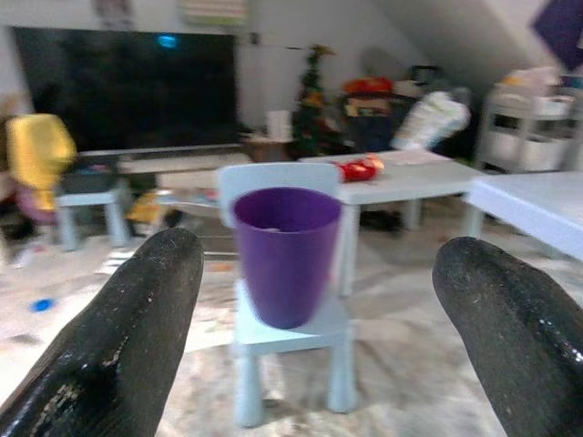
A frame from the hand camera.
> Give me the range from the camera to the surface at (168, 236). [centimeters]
9.1 cm
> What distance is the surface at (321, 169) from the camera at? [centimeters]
109.4 cm
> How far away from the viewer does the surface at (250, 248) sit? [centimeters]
86.0 cm
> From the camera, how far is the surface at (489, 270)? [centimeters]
8.1 cm
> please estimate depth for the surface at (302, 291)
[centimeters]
88.2 cm
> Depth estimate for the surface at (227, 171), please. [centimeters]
104.5 cm
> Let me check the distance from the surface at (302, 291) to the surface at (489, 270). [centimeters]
81.9 cm
